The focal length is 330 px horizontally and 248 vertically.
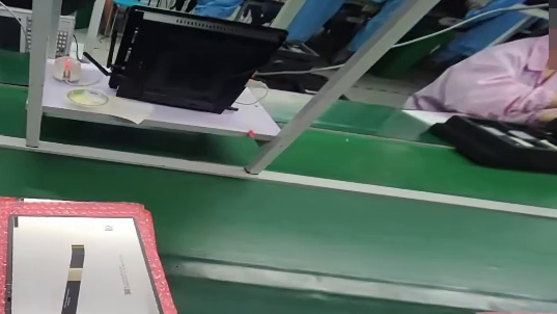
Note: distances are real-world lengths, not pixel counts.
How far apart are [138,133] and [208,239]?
39.3 cm

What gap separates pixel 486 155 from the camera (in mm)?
1481

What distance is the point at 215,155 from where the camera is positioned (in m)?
0.940

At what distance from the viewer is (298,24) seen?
418.2 cm

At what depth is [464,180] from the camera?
61.38 inches

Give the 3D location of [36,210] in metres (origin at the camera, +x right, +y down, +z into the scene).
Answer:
(-0.230, 0.058, 0.307)

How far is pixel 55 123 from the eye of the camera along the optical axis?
2.357 feet

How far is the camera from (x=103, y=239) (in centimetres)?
32.1

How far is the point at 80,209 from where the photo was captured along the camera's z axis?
343mm

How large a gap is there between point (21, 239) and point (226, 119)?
56.6cm

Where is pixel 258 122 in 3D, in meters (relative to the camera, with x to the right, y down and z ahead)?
(-0.033, -0.097, 0.826)

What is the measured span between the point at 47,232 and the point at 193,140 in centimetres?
64.3

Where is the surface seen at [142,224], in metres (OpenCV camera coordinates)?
(-0.126, 0.090, 0.374)

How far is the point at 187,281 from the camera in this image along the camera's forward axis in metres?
0.465

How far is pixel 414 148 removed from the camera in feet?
5.097
